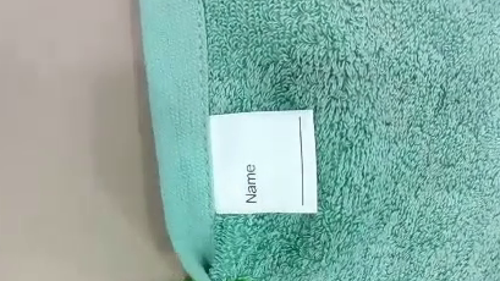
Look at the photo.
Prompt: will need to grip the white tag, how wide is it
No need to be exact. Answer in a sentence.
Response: To grasp the white tag, the gripper must open about 3 cm.

